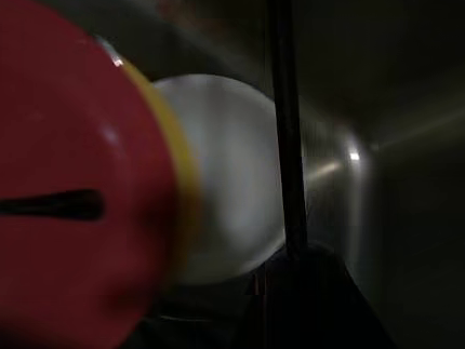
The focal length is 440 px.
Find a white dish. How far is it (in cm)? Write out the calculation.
Pixel: (227, 119)
Endpoints: (212, 75), (236, 276)
Apparent size = sqrt((236 - 212)^2 + (276 - 75)^2) = 202 px
Actual size ≈ 16.8 cm
Distance from the camera = focal length * actual size / apparent size = 440 * 16.8 / 202 = 36.6 cm
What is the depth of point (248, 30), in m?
0.351
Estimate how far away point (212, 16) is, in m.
0.334
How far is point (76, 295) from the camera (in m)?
0.212
